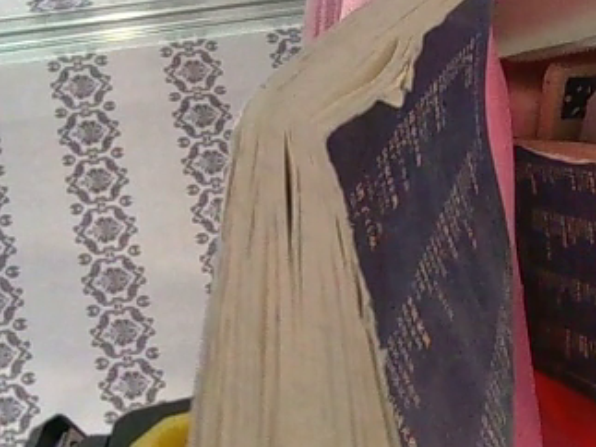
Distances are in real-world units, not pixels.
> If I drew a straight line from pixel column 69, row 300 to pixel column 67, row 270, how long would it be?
34 millimeters
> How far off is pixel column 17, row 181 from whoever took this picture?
839 millimeters
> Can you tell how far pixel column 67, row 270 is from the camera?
822 millimeters
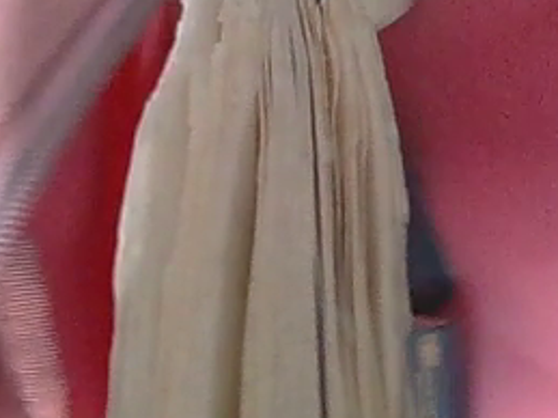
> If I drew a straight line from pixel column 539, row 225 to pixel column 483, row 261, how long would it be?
22 millimeters
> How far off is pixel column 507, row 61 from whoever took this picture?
290 millimeters
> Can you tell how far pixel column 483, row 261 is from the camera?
290 millimeters
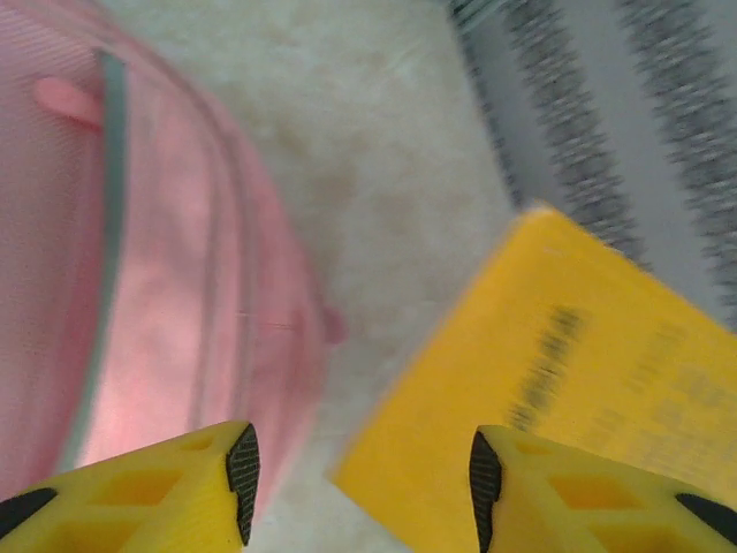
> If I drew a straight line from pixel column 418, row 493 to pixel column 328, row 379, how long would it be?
179 millimeters
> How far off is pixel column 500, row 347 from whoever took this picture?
175 millimeters
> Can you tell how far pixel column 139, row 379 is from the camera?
163 millimeters
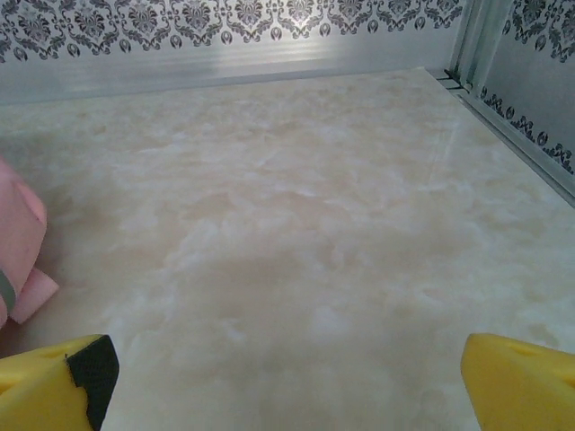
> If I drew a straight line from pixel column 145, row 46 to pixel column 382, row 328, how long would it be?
411 millimeters
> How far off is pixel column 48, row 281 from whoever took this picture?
201 millimeters
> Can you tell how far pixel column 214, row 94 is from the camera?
401 millimeters
